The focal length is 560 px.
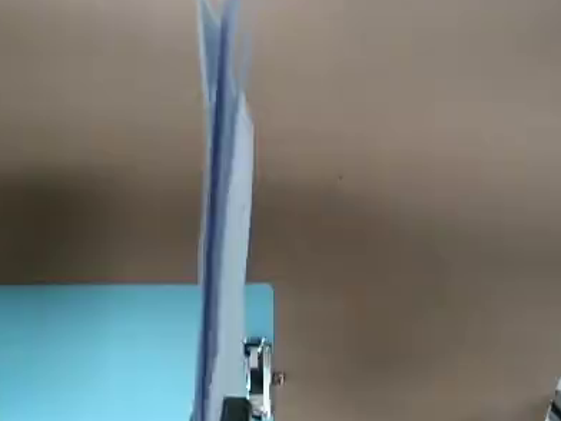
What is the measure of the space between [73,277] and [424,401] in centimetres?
39.6

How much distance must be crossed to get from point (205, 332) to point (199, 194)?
0.42 meters

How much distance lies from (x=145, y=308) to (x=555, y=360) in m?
0.44

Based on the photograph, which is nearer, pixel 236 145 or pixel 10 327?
pixel 236 145

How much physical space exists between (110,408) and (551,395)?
1.584 ft

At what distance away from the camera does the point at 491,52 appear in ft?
1.67

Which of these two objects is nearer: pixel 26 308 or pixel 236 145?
pixel 236 145

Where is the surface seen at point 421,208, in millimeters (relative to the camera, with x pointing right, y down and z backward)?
(135, -1, -544)

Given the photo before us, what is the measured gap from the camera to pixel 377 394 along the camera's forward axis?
1.958ft

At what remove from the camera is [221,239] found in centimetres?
11.9

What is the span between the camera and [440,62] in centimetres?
50.8

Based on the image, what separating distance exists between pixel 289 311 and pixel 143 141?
222mm

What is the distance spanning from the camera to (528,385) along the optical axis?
60.2 centimetres

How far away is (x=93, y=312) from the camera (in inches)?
21.90

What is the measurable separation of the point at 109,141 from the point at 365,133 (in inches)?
9.33

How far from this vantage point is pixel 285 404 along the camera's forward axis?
59.6 cm

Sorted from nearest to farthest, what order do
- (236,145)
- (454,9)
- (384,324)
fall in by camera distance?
(236,145) < (454,9) < (384,324)

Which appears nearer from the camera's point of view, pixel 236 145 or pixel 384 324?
pixel 236 145

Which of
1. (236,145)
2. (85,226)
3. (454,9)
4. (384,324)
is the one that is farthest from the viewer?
(384,324)

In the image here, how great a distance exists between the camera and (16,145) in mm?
510

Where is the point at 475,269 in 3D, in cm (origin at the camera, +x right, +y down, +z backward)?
(19.5, 6.0, -56.3)

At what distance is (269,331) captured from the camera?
570 millimetres

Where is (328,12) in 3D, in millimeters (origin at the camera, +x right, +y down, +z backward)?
(41, -171, -493)
